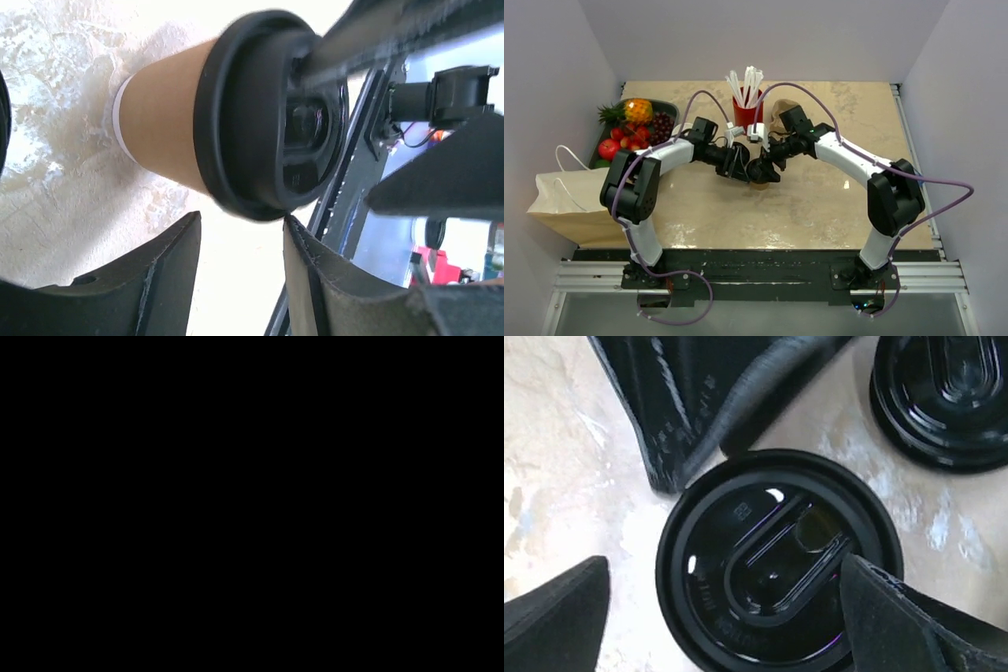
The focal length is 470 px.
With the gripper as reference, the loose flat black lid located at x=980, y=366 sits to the right.
